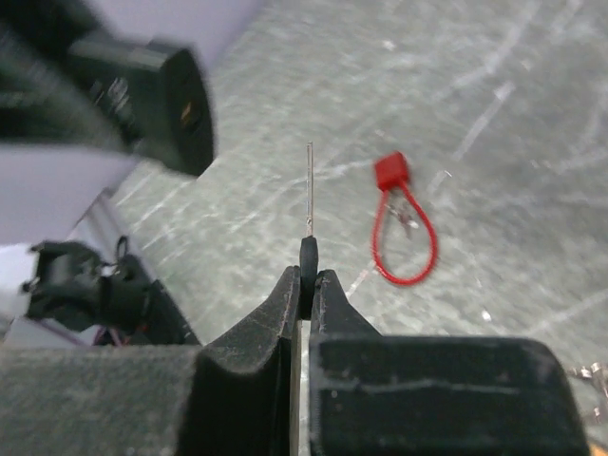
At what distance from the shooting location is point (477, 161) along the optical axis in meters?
0.391

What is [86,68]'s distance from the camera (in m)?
0.172

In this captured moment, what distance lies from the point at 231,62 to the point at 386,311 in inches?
21.01

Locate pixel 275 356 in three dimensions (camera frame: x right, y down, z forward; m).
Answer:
(-0.005, 0.021, 0.069)

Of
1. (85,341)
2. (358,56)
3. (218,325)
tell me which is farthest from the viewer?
(85,341)

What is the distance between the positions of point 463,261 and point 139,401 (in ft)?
1.193

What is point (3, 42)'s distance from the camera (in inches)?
6.46

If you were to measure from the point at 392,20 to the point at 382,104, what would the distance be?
140 mm

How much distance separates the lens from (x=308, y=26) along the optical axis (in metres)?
0.636

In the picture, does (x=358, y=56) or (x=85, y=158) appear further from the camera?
(x=85, y=158)

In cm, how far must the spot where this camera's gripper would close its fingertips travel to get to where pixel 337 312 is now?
5.1

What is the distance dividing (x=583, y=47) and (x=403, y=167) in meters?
0.205

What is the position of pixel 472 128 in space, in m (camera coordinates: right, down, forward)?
(0.172, -0.101, 0.407)

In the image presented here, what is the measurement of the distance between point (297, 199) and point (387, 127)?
13.5 centimetres

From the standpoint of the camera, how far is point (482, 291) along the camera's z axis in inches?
13.45

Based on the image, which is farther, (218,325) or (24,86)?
(218,325)

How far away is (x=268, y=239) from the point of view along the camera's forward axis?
501mm

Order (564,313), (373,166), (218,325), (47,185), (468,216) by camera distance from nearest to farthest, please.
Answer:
(564,313)
(468,216)
(373,166)
(218,325)
(47,185)

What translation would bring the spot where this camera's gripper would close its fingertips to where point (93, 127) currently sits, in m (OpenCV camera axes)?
(-0.094, -0.061, 0.032)

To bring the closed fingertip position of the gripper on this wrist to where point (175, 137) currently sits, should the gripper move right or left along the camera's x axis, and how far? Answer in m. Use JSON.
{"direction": "left", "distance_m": 0.057}

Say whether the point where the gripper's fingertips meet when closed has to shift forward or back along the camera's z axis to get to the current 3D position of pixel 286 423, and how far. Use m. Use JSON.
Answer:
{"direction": "back", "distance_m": 0.079}

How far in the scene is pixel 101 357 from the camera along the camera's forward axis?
35mm

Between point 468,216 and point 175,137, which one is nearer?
point 175,137

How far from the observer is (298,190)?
50.7 cm

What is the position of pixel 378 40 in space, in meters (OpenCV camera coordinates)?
(0.099, -0.248, 0.537)

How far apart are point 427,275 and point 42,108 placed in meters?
0.311

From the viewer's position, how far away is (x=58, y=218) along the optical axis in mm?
751
